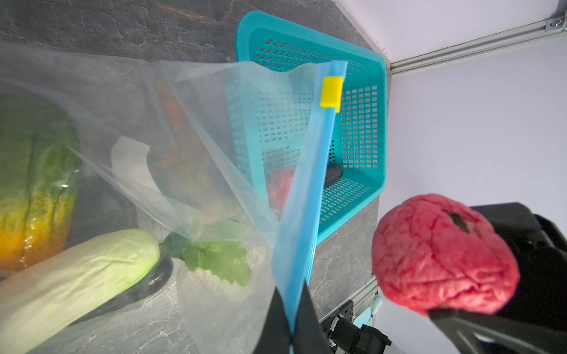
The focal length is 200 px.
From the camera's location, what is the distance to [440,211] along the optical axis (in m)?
0.111

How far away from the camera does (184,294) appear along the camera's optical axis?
0.253 m

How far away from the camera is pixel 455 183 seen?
618 millimetres

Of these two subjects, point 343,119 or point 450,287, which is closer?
point 450,287

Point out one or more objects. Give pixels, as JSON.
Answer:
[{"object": "light-blue zipper", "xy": [312, 190]}, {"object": "white-green cabbage", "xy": [76, 275]}, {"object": "green leafy sprig", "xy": [214, 257]}]

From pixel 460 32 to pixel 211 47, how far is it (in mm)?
687

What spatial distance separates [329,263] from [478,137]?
55.7cm

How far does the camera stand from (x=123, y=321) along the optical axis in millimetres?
223

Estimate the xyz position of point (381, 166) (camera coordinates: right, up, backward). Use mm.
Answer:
(211, 16, -446)

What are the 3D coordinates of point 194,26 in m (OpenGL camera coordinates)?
(-0.116, 0.172, -0.248)

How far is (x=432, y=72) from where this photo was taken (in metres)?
0.661

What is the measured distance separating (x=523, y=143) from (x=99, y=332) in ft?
2.980

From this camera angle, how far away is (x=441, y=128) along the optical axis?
0.643 metres

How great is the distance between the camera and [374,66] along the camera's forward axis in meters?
0.390

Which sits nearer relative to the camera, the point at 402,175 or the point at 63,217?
the point at 63,217

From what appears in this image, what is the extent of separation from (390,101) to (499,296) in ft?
2.526

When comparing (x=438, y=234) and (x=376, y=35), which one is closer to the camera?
(x=438, y=234)

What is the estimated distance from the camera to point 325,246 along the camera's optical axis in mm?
498
